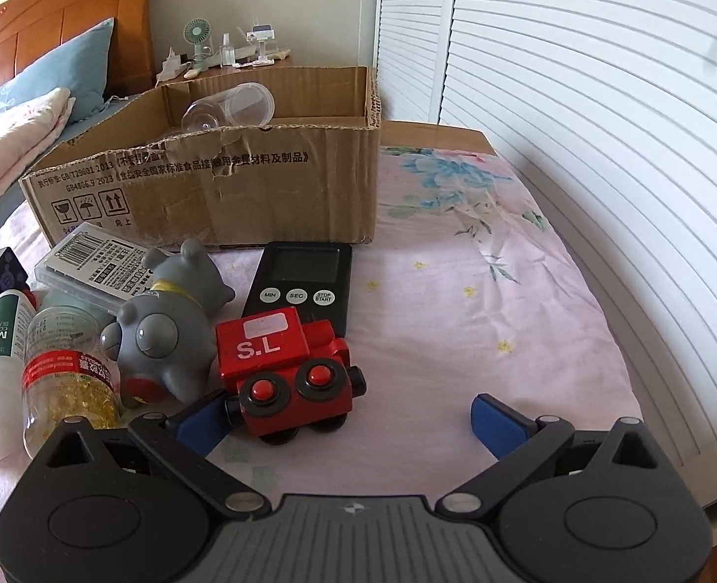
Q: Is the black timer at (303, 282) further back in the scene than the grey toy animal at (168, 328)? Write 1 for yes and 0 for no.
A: 1
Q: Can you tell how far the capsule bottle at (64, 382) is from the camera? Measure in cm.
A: Around 10.5 cm
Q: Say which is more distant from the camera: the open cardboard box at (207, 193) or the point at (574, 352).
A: The open cardboard box at (207, 193)
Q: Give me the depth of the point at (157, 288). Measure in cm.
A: Around 14.9 cm
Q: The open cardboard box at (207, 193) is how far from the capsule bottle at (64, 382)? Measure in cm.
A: Around 12.9 cm
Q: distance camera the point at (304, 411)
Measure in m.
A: Around 0.119 m
